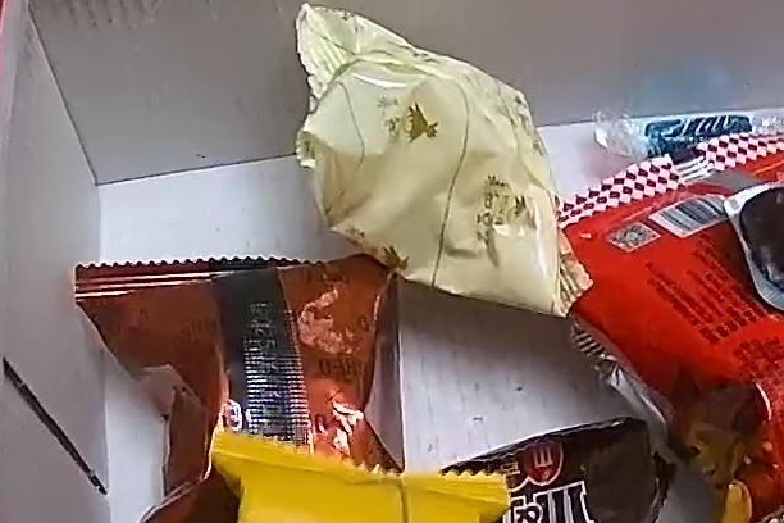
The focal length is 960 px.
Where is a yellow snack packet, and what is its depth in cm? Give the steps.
Pixel: (425, 162)
Endpoints: (391, 265), (477, 68)
Apparent size = √((477 - 391)² + (265 - 68)²) = 215 px
Physical size ≈ 5.1 cm
Distance from the camera = focal length × physical size / apparent size = 960 × 5.1 / 215 = 22.8 cm
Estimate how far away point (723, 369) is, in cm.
19.1
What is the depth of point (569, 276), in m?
0.217
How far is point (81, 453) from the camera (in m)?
0.217
